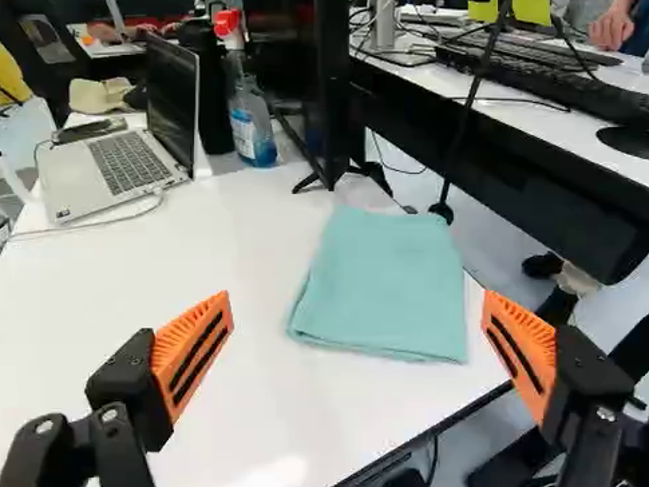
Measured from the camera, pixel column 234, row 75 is 0.567 m away.
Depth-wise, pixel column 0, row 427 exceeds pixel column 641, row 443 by 0.225 m.
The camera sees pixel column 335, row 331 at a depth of 0.350 m.
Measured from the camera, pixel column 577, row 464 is 0.085 m away.
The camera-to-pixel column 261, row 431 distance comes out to 0.293 m.
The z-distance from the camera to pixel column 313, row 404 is 0.305 m.
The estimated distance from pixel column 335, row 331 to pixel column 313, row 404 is 0.074 m.
